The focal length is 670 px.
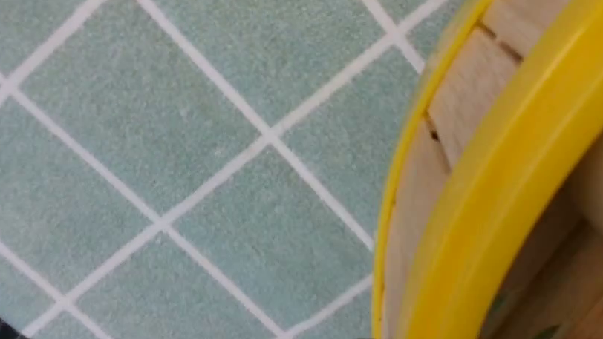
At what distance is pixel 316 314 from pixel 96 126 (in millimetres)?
76

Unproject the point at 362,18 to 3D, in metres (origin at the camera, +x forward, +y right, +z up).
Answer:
(0.156, 0.014, 0.034)

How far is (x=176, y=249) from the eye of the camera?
0.615 feet

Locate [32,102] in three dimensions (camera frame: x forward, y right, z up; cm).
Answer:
(17.6, -6.5, 1.6)

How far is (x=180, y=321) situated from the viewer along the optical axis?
19.7 centimetres

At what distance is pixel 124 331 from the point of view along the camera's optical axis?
0.657 feet

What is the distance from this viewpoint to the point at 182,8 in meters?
0.161

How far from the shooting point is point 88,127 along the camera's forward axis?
176 millimetres

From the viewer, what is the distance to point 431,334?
7.9cm

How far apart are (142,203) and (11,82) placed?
1.64 inches

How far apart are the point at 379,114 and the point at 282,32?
0.030 m

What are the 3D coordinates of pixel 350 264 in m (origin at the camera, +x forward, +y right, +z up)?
(0.181, 0.013, -0.026)

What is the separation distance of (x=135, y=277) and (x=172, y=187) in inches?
1.24

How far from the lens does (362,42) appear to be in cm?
15.8

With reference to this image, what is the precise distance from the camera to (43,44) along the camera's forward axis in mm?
170

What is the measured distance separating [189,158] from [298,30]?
0.142 feet

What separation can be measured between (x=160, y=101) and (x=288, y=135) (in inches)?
1.24

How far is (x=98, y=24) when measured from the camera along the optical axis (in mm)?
166
